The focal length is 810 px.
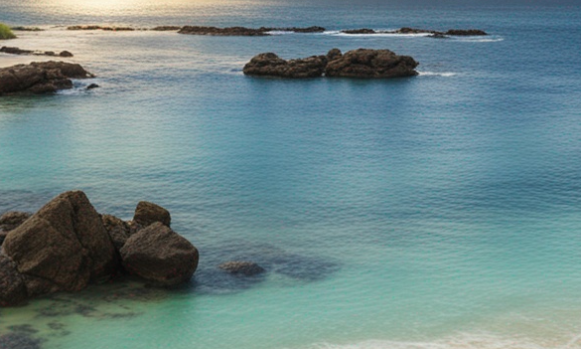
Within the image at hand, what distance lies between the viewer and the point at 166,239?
19.1 metres

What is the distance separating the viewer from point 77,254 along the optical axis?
60.1 ft

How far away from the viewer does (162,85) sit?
211 ft

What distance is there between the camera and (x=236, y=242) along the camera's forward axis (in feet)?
74.5

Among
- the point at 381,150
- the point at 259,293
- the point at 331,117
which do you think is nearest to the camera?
the point at 259,293

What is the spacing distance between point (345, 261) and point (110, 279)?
6077 millimetres

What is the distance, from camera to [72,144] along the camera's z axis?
3738cm

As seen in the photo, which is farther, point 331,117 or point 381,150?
point 331,117

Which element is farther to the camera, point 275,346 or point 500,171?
point 500,171

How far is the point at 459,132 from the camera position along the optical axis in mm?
44152

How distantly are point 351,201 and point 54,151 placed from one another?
1451 cm

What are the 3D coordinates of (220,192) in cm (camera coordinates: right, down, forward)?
(-248, 63, 2872)

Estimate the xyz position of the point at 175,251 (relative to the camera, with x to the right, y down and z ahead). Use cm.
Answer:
(-269, 178, 1879)

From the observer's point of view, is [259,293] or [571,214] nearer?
[259,293]

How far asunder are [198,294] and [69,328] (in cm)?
323

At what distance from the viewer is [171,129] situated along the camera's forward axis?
42.5m

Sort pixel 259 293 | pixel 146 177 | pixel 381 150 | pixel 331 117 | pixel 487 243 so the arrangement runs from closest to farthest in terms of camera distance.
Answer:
pixel 259 293 < pixel 487 243 < pixel 146 177 < pixel 381 150 < pixel 331 117

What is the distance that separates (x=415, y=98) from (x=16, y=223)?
135 ft

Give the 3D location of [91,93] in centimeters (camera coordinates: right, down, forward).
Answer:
(-1432, -579, 5789)

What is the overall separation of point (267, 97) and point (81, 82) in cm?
1618

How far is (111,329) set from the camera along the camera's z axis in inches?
651

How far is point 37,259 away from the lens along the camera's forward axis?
17927 millimetres

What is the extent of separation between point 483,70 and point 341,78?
15.7 m
